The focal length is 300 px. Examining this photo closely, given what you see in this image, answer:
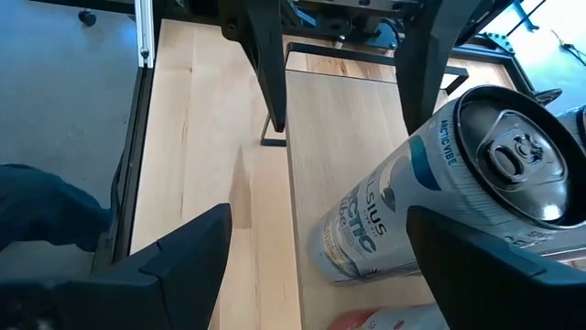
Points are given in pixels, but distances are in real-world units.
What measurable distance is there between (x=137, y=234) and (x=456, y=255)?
34.1cm

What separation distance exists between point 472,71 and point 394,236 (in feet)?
2.131

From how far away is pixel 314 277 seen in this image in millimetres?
215

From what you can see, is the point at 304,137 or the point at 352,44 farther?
the point at 352,44

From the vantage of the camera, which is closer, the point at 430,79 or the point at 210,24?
the point at 430,79

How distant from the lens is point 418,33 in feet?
0.539

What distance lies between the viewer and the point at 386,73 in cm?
56.1

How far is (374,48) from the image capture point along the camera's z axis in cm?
57.1

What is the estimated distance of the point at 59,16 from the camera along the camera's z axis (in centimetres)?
142.1

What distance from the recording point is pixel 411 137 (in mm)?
120

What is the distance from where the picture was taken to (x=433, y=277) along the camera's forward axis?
0.295ft

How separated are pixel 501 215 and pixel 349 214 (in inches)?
3.19

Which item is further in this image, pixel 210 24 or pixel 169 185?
pixel 210 24

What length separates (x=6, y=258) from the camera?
950 mm

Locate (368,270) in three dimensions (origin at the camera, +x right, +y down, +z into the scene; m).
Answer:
(0.039, 0.059, 0.165)

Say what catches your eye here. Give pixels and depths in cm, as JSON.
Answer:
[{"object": "white can", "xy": [430, 198], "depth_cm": 10.4}]

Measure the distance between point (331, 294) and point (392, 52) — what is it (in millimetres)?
511

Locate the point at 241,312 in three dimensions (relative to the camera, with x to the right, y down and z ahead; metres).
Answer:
(-0.063, 0.161, 0.323)
